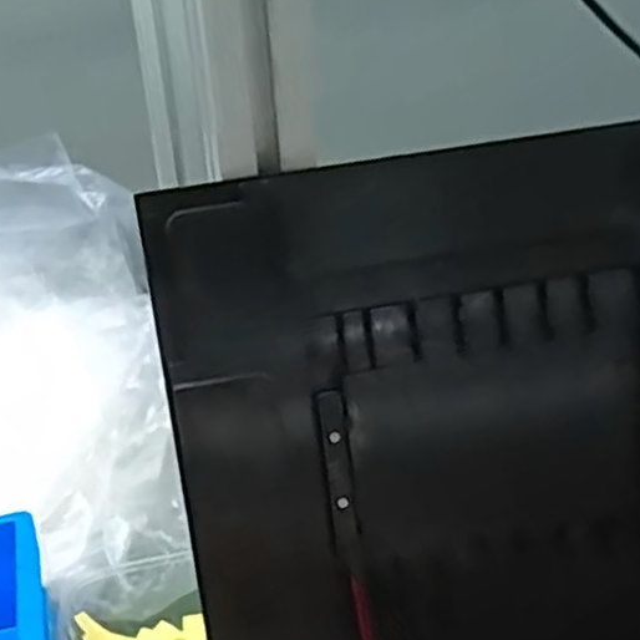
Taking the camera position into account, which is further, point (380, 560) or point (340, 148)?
point (340, 148)

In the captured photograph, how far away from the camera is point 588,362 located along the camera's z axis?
15.62 inches

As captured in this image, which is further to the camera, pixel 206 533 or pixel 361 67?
pixel 361 67

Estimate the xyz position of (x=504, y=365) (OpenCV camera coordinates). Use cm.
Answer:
(7.6, 2.0, 39.1)

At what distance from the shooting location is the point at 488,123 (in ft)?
2.568

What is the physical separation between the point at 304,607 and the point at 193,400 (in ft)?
0.334

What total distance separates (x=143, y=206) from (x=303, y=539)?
0.487ft

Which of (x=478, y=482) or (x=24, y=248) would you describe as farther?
(x=24, y=248)

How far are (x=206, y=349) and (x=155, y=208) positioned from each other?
0.056 meters

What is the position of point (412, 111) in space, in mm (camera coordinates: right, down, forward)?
(76, -173, 820)

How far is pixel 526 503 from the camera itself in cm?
39.6

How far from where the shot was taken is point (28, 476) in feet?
2.084

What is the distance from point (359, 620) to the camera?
37.9cm

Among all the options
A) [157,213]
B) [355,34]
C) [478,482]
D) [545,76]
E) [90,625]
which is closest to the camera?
[157,213]

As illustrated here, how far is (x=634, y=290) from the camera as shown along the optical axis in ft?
1.303

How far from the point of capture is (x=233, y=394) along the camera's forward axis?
35.3 cm

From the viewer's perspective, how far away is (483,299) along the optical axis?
0.384 metres

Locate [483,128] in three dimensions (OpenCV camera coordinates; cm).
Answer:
(13.0, -15.1, 78.7)

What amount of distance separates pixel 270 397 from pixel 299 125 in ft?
1.832

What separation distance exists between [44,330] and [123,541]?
0.730ft

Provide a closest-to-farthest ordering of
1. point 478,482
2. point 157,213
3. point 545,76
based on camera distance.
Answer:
1. point 157,213
2. point 478,482
3. point 545,76

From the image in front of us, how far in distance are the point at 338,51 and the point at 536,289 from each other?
1.661ft

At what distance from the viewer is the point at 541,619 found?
0.404 m
